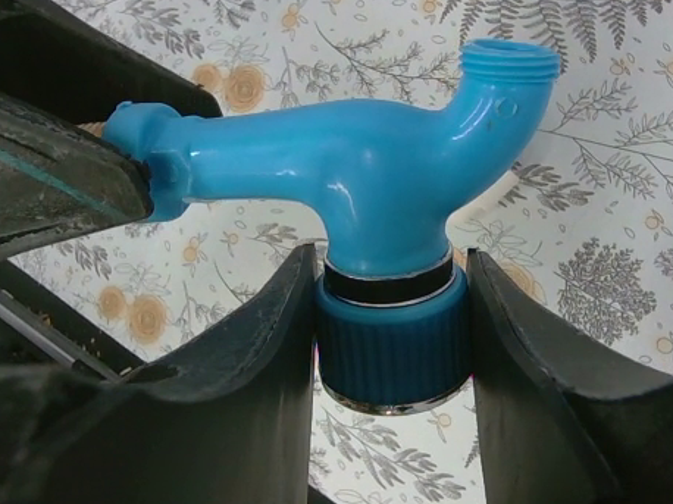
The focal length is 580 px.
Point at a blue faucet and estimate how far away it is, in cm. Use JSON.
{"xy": [385, 169], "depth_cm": 11.5}
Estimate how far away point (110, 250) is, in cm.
48.7
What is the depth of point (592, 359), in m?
0.080
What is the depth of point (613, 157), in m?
0.359
